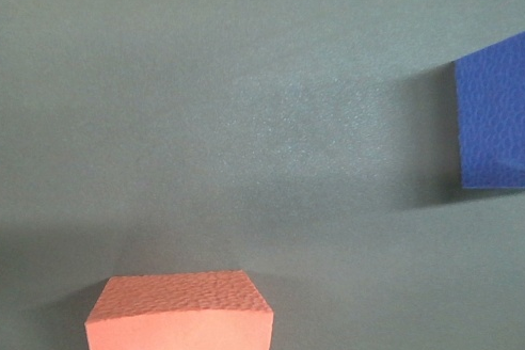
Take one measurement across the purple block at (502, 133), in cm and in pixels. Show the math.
Real size ≈ 5.8 cm
Endpoints: (502, 42), (502, 187)
Size in pixels = 187 - 42 = 145 px
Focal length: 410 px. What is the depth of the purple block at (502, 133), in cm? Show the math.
Distance = focal length × real size / size in pixels = 410 × 5.8 / 145 = 16.4 cm
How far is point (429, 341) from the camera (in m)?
0.207
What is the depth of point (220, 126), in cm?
18.5
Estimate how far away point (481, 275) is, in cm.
20.6
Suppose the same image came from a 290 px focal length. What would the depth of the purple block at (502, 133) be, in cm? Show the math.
Distance = focal length × real size / size in pixels = 290 × 5.8 / 145 = 11.6 cm
